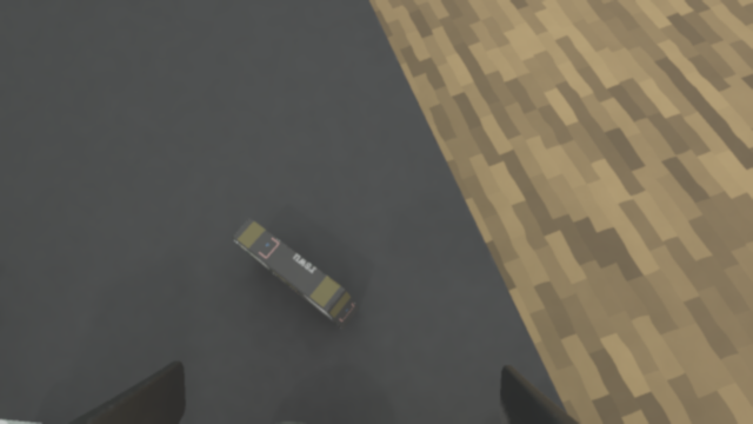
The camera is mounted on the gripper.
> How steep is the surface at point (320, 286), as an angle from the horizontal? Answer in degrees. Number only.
0
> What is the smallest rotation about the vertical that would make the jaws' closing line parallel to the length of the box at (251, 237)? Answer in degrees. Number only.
38
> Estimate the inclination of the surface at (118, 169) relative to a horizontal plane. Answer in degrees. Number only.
0
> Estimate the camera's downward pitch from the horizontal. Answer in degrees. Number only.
61
